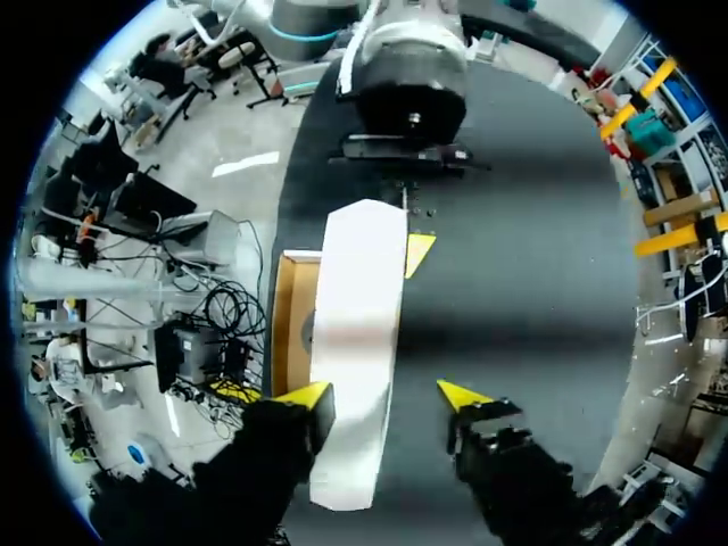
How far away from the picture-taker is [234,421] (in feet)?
3.42

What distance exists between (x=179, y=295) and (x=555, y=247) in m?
1.32

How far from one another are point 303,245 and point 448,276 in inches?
7.91

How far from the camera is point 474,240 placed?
303mm

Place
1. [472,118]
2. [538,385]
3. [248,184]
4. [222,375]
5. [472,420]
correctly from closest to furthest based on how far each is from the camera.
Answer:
[472,420] → [538,385] → [472,118] → [222,375] → [248,184]

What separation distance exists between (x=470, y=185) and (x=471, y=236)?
80 millimetres

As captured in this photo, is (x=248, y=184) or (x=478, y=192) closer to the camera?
(x=478, y=192)

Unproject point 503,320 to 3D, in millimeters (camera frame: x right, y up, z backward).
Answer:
(167, -38, -293)

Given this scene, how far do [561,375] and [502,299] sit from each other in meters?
0.17

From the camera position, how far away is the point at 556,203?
302 mm

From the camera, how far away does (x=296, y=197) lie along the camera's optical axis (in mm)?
320

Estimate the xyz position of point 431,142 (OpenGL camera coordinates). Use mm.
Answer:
(39, 115, -155)

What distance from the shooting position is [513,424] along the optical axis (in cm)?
5.9

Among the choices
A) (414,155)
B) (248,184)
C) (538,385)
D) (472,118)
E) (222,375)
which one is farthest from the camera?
(248,184)

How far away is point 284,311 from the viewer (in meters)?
0.29

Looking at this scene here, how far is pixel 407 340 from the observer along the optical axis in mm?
297

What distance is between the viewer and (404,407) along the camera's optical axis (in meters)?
0.29

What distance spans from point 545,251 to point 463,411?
333 millimetres

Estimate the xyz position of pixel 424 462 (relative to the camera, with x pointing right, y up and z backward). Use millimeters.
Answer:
(65, -250, -281)

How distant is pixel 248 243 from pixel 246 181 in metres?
0.47

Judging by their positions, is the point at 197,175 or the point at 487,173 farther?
the point at 197,175

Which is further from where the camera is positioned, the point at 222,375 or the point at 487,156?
the point at 222,375

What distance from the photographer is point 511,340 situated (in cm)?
29.0
